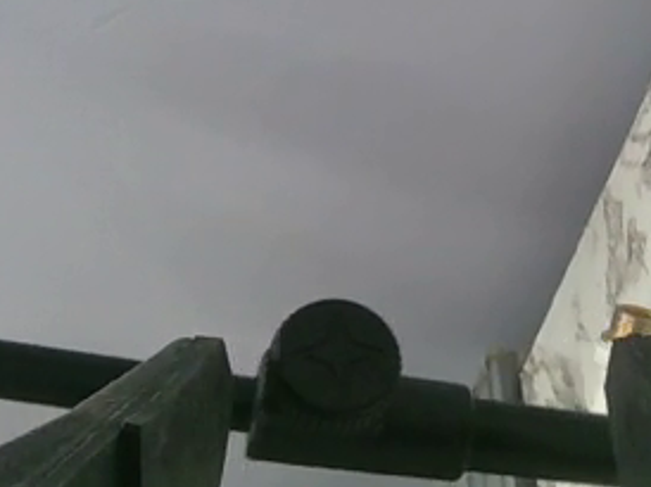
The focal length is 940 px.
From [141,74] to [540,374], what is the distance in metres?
0.257

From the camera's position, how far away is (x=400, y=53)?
1.498 ft

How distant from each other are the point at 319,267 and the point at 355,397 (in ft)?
1.281

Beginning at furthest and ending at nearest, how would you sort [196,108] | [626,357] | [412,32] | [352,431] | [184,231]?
[184,231], [196,108], [412,32], [352,431], [626,357]

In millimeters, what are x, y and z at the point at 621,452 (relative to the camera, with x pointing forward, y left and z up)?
(139, -45, -32)

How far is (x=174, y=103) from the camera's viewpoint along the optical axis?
19.00 inches

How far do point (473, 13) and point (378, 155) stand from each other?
9.4 cm

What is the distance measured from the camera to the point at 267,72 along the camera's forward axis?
468 millimetres

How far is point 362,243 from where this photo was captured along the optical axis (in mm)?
532

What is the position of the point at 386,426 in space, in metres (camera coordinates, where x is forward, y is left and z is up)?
(0.167, -0.011, -0.033)

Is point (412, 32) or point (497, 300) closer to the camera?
point (412, 32)

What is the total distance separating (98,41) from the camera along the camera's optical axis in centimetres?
46.3

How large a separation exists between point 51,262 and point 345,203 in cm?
17.2

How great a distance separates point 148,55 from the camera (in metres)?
0.466

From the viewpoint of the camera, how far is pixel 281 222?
20.73 inches

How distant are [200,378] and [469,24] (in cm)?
34.4

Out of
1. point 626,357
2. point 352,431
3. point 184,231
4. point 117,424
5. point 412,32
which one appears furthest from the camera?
point 184,231

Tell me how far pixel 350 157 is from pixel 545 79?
0.110 meters

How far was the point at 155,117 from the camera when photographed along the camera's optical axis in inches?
19.23

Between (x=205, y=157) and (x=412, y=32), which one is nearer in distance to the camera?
(x=412, y=32)

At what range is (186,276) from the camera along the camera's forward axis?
0.554 meters

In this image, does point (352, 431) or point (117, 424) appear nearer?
point (117, 424)

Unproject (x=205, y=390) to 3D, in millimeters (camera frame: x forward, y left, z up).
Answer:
(136, 17, -21)
